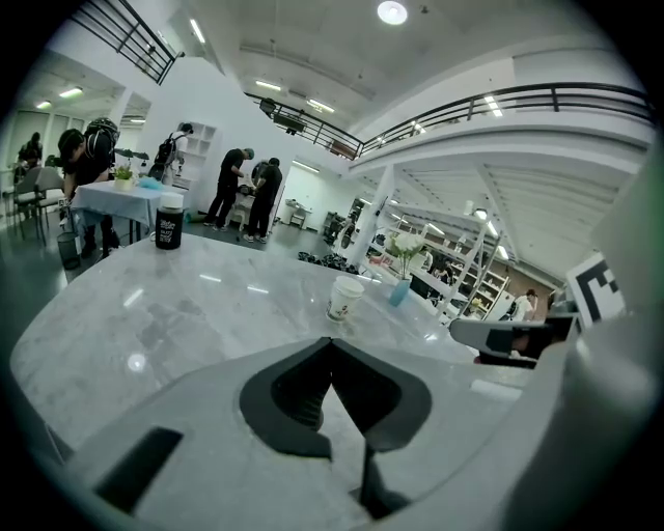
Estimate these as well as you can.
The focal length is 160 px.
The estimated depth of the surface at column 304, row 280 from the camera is 53.5 centimeters.
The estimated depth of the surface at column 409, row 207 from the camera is 234.9 centimeters.
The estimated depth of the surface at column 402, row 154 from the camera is 251.3 centimeters.
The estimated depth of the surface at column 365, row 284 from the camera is 73.5 centimeters.
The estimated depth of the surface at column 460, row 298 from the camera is 152.2 centimeters.
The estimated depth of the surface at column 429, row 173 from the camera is 280.5 centimeters.
